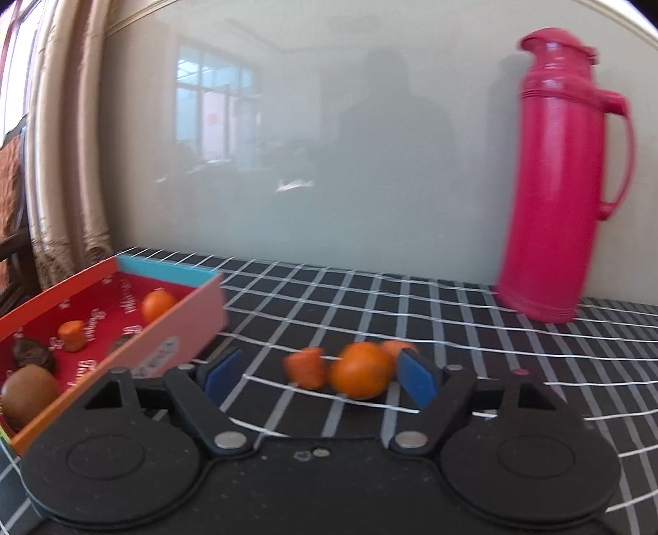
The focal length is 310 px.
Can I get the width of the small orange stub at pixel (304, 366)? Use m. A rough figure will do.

0.03 m.

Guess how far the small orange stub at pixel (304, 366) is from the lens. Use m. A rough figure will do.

0.22 m.

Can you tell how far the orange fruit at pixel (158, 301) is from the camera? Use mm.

261 mm.

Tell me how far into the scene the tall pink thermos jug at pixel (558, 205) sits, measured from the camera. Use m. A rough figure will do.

0.26 m.

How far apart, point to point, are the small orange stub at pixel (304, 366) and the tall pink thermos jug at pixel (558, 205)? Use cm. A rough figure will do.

32 cm.

